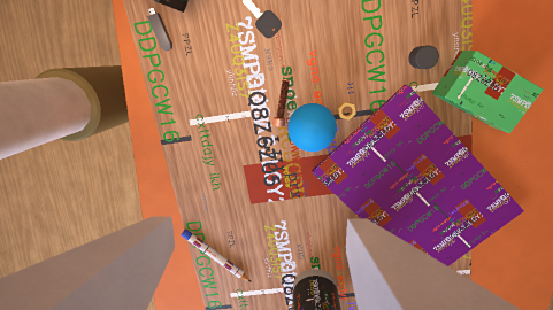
Are you pointing at the nut closely enough that the miss is under 1 inch?
(A) No
(B) Yes
A
Camera distance of the nut?
(A) 8.6 inches
(B) 27.4 inches
(C) 15.3 inches
C
how far forward along the gripper's pointing direction is the plug relative to the finger tips
(A) 6.4 inches
(B) 11.8 inches
B
Forward distance along the tool axis, fingertips to the key?
(A) 23.0 inches
(B) 11.9 inches
(C) 6.2 inches
B
If the end effector travels 18 inches straight along where it's pointed, does it stop short of the bolt?
(A) Yes
(B) No
B
Which way is the spot at (323, 157), left or right of the gripper jaws?
(A) right
(B) left
A
How much do I need to move up or down, in my own frame, to center the gripper on the key?
(A) 3.9 inches down
(B) 3.9 inches up
B
